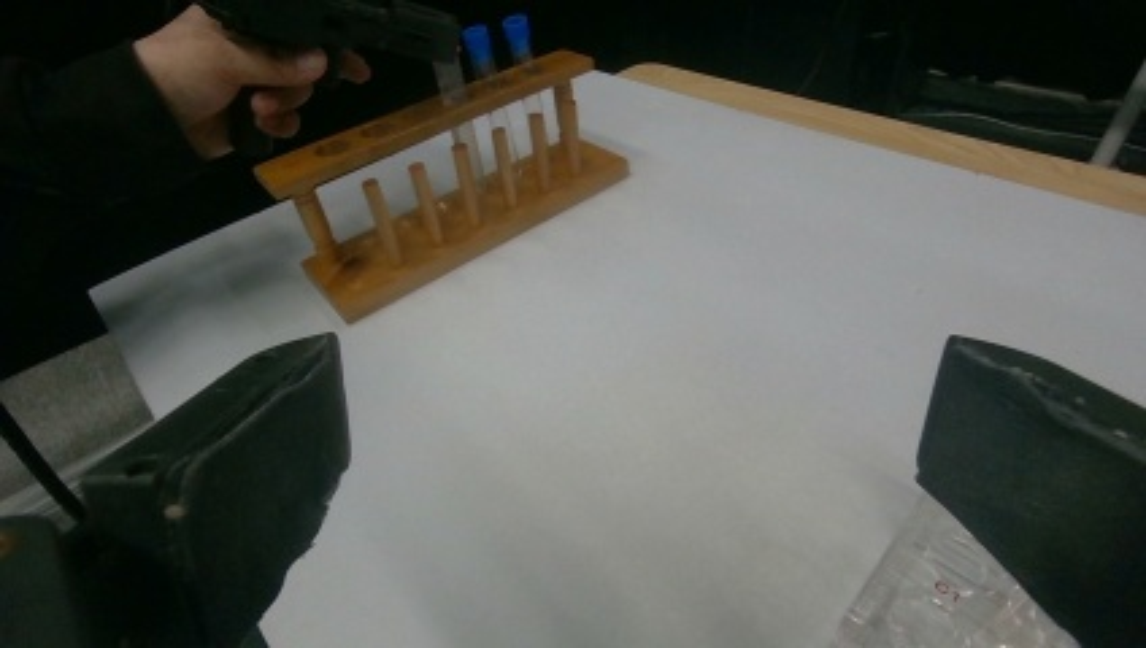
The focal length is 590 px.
- Tell me the width of the wooden rack in the real world. Measure in millimeters. Number only.
= 102
- What's the biggest dimension of the wooden rack? Measure in millimeters. Number only.
= 206
- For this image, determine the depth of the wooden rack. Measure in millimeters. Number only.
= 376
